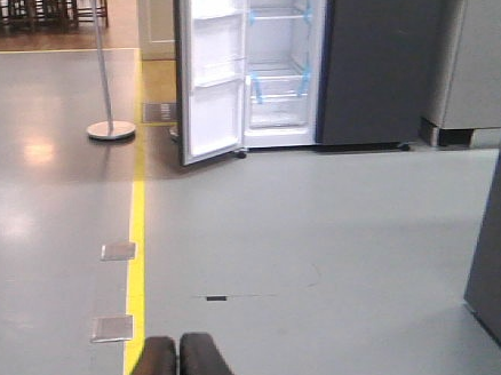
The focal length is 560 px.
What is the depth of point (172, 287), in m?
1.759
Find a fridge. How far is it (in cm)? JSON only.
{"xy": [288, 63], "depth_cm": 300.9}
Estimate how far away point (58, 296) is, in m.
1.743
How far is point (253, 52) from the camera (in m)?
2.998
